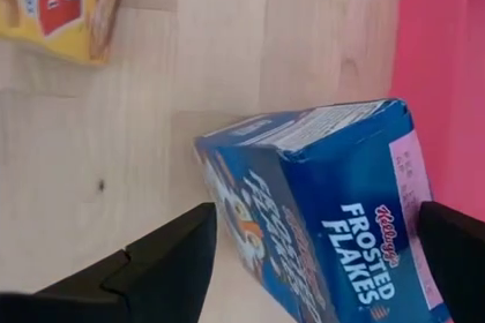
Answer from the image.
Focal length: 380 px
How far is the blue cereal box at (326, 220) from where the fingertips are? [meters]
0.014

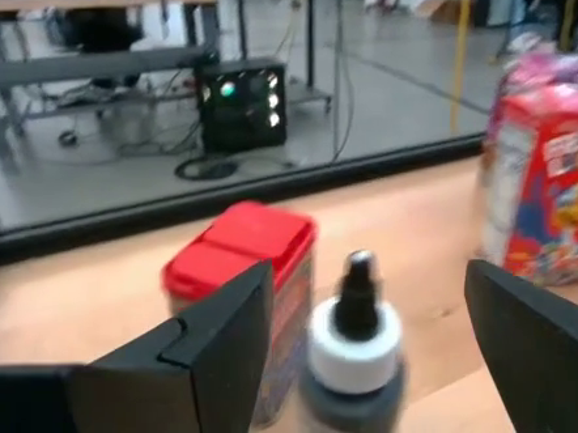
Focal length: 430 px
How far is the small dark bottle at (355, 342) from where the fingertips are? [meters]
0.029

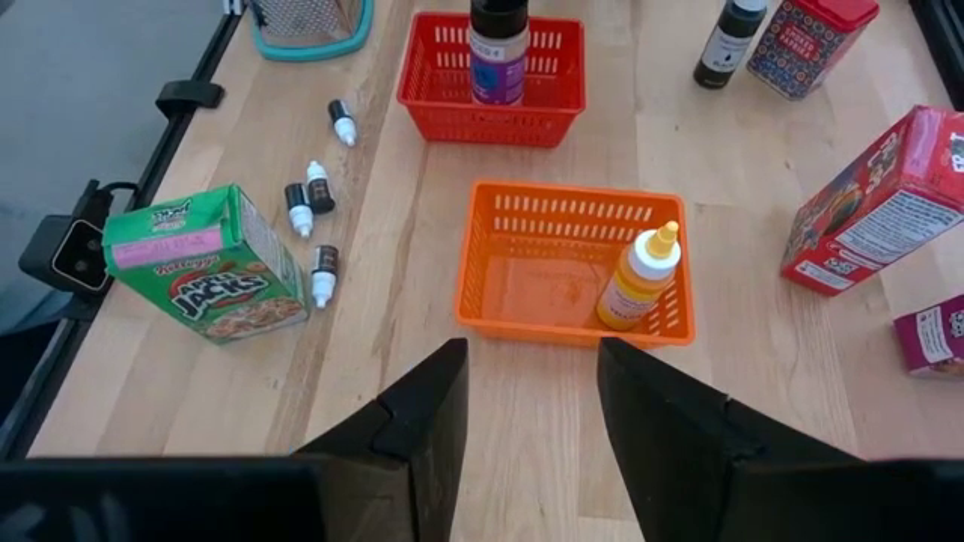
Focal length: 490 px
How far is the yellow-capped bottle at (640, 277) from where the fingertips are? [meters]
0.200

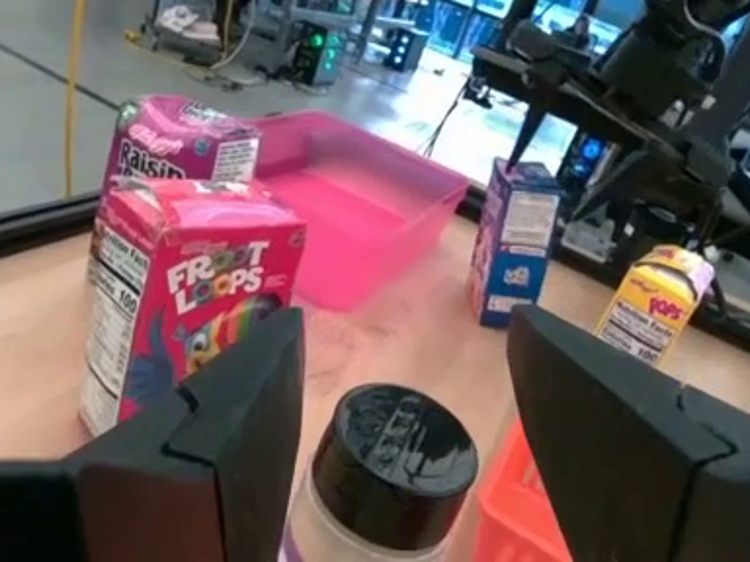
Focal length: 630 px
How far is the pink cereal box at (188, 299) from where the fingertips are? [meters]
0.158

